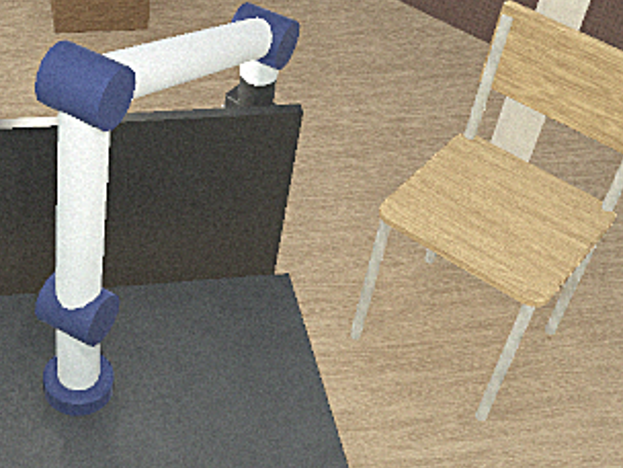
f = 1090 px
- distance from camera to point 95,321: 1.35 metres.
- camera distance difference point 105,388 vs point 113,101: 0.33 metres.
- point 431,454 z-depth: 2.68 metres.
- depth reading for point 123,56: 1.20 metres.
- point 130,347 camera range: 1.58 metres.
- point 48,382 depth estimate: 1.47 metres.
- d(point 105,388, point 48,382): 0.08 metres.
